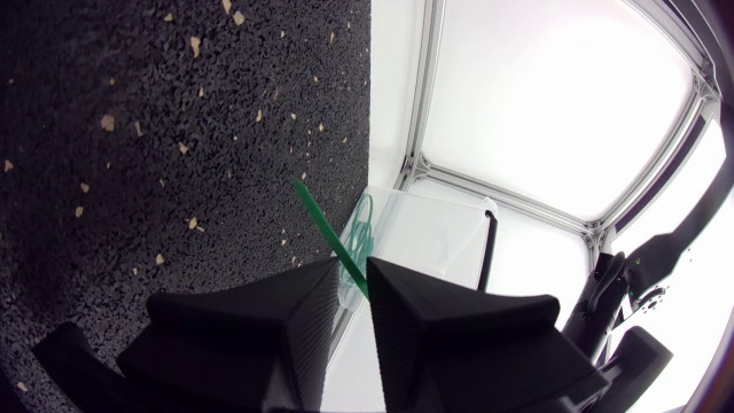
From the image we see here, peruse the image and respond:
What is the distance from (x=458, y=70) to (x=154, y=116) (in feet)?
2.086

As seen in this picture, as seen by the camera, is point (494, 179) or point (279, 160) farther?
point (494, 179)

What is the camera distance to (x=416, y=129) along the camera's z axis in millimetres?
692

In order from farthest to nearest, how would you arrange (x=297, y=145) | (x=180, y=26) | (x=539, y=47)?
1. (x=539, y=47)
2. (x=297, y=145)
3. (x=180, y=26)

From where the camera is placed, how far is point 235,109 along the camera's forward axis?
98 mm

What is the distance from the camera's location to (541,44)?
15.37 inches

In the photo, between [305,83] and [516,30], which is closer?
[305,83]

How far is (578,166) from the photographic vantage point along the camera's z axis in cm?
54.7

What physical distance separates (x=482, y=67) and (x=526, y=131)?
21.4 cm

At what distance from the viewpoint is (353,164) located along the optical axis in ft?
0.909

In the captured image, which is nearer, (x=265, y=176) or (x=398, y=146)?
(x=265, y=176)

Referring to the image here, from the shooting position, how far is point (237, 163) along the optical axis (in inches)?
4.40

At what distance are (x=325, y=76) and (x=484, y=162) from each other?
0.689m

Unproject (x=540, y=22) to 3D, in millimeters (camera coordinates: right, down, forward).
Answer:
(389, -362, 355)

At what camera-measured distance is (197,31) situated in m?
0.064

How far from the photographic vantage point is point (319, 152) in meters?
0.191

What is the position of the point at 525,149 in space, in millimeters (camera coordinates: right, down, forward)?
(472, -122, 609)

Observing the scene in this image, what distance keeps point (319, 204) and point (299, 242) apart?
3.7cm

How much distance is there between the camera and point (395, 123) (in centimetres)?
47.4

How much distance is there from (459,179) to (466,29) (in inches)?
18.07

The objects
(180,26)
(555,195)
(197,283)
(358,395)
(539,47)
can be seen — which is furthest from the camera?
(555,195)

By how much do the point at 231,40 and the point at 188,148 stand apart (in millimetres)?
45

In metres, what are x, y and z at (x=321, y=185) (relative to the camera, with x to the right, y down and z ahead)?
(-0.029, -0.007, 0.215)
